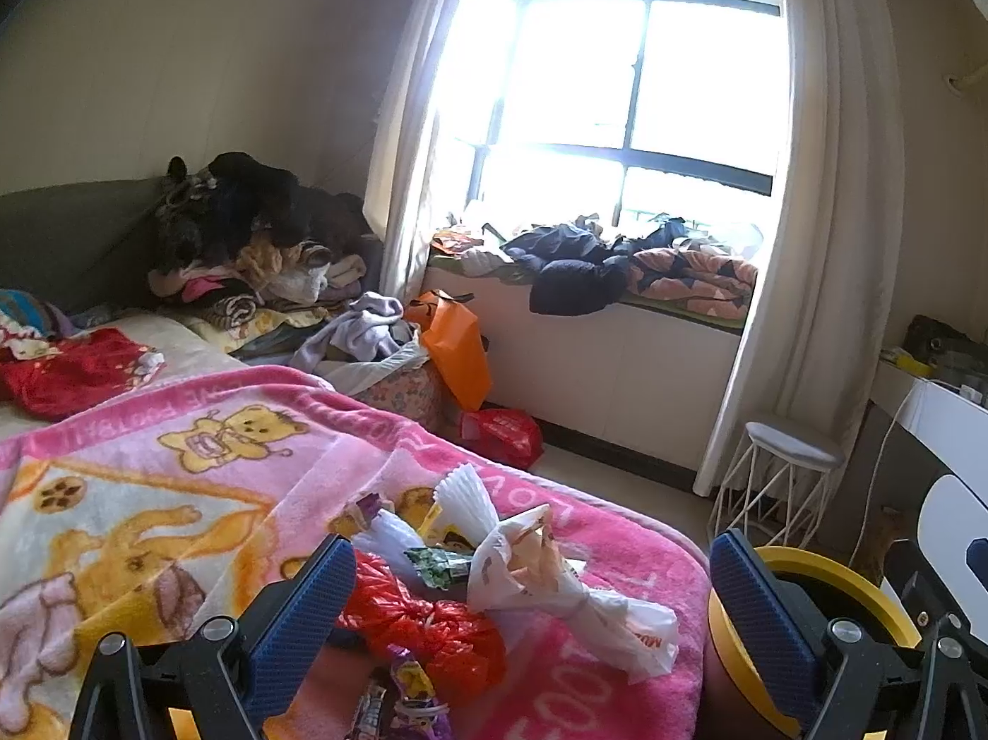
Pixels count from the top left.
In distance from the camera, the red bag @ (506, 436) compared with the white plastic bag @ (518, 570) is farther.
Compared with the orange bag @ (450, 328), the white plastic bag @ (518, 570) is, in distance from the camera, closer.
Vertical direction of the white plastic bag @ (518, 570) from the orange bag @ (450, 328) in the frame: down
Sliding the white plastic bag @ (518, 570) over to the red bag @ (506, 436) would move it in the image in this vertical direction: up.
